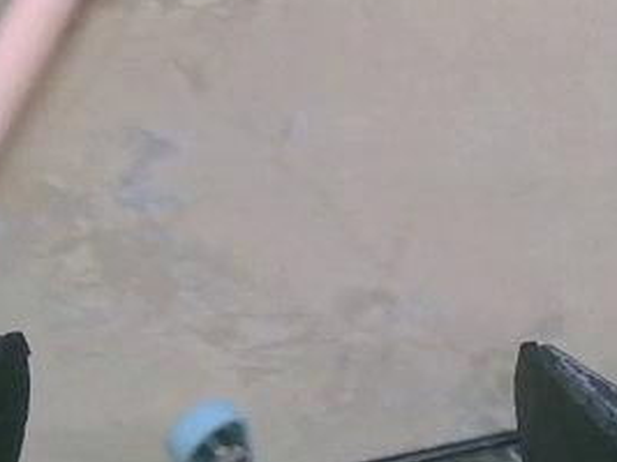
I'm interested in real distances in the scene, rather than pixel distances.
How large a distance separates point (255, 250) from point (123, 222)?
0.235ft

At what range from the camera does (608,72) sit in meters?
0.615

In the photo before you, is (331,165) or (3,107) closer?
(3,107)

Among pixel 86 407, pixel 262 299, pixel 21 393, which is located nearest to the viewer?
pixel 21 393

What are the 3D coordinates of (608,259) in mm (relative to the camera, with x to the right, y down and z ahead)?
(177, 17, 527)

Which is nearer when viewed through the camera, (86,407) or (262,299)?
(86,407)

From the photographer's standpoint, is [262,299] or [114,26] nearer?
[262,299]

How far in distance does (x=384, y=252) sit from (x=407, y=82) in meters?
0.133

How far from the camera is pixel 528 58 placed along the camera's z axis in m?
0.608

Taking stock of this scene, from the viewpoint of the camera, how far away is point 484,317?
491 millimetres

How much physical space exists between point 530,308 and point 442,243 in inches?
2.38

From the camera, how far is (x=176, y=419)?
1.411 ft

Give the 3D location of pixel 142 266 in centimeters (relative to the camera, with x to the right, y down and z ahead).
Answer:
(-8.6, 1.8, 47.0)

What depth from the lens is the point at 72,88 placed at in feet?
1.719

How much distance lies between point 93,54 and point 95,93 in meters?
0.031

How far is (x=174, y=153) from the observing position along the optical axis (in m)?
0.512

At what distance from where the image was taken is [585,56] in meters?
0.619

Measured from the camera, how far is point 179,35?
56.2 centimetres

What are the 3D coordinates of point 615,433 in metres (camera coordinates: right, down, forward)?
(0.035, 0.023, 0.102)

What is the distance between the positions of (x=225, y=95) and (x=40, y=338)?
18.7 cm

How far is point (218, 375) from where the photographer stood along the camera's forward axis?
44.6 centimetres

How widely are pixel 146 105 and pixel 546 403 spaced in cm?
42.9

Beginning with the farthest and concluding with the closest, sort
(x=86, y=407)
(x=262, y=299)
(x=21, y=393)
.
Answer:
(x=262, y=299) > (x=86, y=407) > (x=21, y=393)
